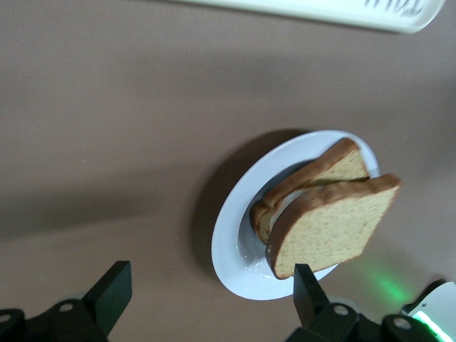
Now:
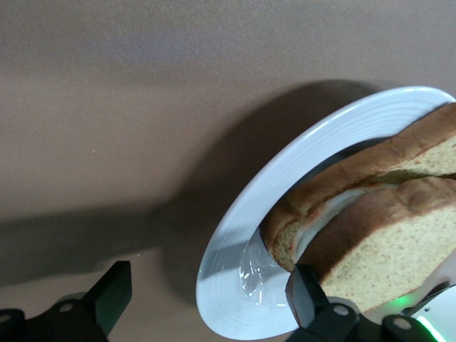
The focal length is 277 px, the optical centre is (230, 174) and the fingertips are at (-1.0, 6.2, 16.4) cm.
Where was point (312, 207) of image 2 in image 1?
[276, 202]
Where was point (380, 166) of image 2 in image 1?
[311, 175]
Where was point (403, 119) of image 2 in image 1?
[321, 148]
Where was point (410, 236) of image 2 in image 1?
[329, 216]
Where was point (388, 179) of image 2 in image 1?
[318, 183]
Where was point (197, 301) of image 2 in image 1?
[213, 262]
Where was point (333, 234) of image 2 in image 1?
[284, 217]
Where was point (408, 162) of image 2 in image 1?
[326, 172]
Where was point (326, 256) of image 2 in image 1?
[282, 228]
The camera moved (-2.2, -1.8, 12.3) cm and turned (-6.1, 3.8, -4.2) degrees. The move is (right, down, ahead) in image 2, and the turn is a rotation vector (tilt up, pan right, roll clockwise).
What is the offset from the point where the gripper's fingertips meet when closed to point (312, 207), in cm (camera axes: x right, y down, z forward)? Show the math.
In image 1: (276, 202)
Lens distortion: small
Without the rotation = (276, 202) rotated by (6.1, -3.8, 4.2) degrees = (256, 175)
Shift in x = 256 - 312 = -56 px
Pixels from centre = 256 - 230 = 26 px
Depth = (focal length * move right - pixels from centre * move ahead) / shift = (277 * (-2.2) - 26 * 12.3) / (-56) = (-609.4 - 319.8) / (-56) = -929.2 / (-56) = 16.6 cm
Right of the camera = (x - centre x) * depth / focal length = (312 - 230) * 16.6 / 277 = 4.9 cm
Down from the camera = (y - centre y) * depth / focal length = (207 - 174) * 16.6 / 277 = 2.0 cm
Offset = (right, down, depth) - fingertips = (4.9, 2.0, 16.6) - (-1.0, 6.2, 16.4) = (5.9, -4.2, 0.2) cm
Between the fingers? no
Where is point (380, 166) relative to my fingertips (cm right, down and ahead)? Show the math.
In image 1: (311, 175)
Lens distortion: small
Without the rotation = (311, 175) rotated by (6.1, -3.8, 4.2) degrees = (292, 151)
Shift in x = 292 - 380 = -88 px
Pixels from centre = 292 - 230 = 62 px
Depth = (focal length * move right - pixels from centre * move ahead) / shift = (277 * (-2.2) - 62 * 12.3) / (-88) = (-609.4 - 762.6) / (-88) = -1372 / (-88) = 15.6 cm
Right of the camera ≈ 8.6 cm
Down from the camera ≈ -0.4 cm
Offset = (right, down, depth) - fingertips = (8.6, -0.4, 15.6) - (-1.0, 6.2, 16.4) = (9.6, -6.6, -0.8) cm
Between the fingers? no
